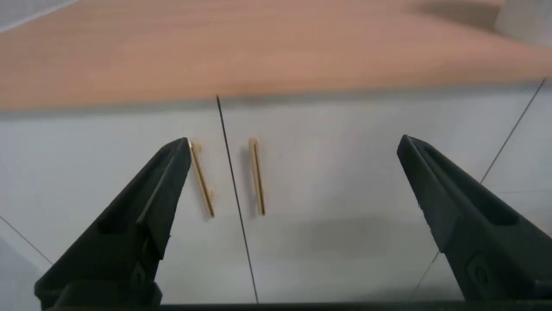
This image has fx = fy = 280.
Let me check the distance from the point at (446, 274) to the point at (84, 112). (Unit: mm) Answer in JSON.
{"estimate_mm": 810}

I'd like the distance from the camera to the light wooden countertop @ (259, 52). (Unit: mm) Answer in JSON.
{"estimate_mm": 347}

which one is more distant the point at (61, 197) or the point at (84, 112)
Answer in JSON.
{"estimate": "point at (61, 197)"}

Is the white cabinet doors @ (345, 173) more than 190 mm from where the picture was taken? Answer in JSON.
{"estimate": true}

Could you check if the point at (337, 47) is closer to the camera than 860 mm? Answer in JSON.
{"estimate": true}

Which is farther out, the point at (45, 76) or the point at (446, 274)? Answer in JSON.
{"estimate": "point at (446, 274)"}

Give me the depth of the point at (109, 101). (Unit: mm) Answer in JSON.
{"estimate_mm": 314}

I'd like to know the distance between the light wooden countertop @ (259, 52) and the white cabinet doors @ (345, 173). (Unit: mm) Answer in JSON.
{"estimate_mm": 212}

